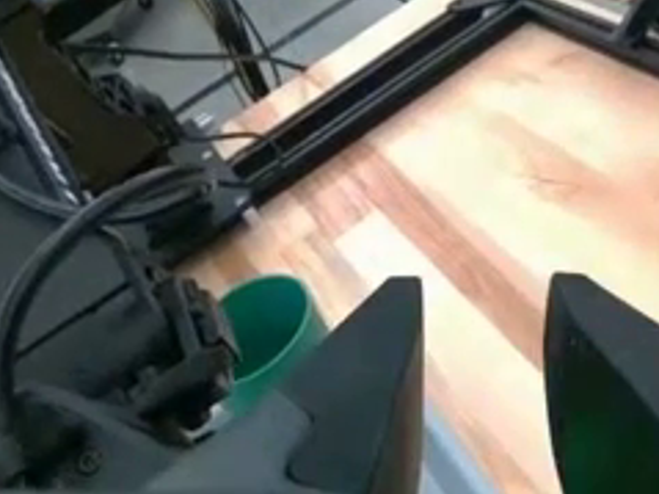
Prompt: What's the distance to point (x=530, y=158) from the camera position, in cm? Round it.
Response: Estimated at 69 cm.

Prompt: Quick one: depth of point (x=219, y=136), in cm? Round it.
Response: Close to 92 cm.

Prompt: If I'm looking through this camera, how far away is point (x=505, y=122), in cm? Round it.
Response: 74 cm or so.

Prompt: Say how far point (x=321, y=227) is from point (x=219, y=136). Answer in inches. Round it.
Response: Best guess: 9 in.

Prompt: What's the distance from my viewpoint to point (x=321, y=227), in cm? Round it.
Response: Estimated at 76 cm.

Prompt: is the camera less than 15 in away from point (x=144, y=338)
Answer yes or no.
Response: Yes.

